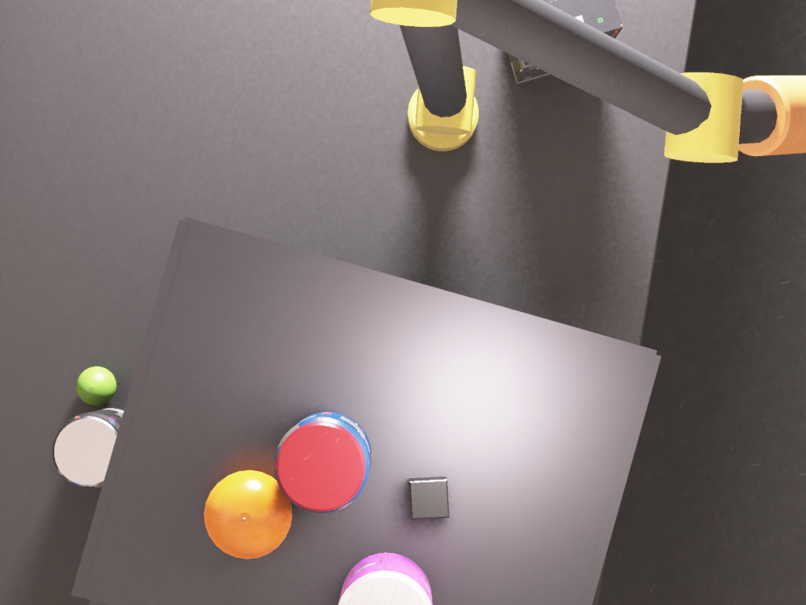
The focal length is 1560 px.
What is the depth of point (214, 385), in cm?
128.1
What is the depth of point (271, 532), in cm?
122.2
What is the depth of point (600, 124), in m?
1.73
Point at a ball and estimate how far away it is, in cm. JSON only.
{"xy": [96, 386], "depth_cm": 168.4}
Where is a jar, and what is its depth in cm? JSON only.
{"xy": [86, 447], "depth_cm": 157.8}
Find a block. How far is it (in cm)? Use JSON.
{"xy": [429, 498], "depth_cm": 124.8}
